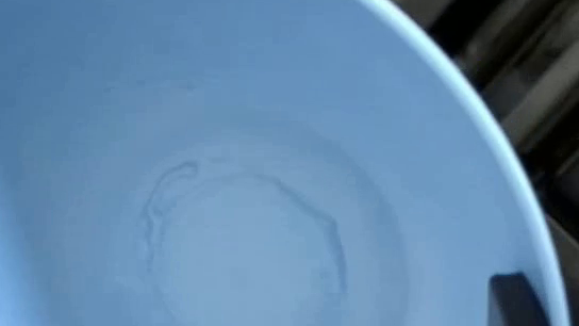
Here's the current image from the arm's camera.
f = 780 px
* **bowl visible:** Yes
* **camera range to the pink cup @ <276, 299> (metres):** Not found
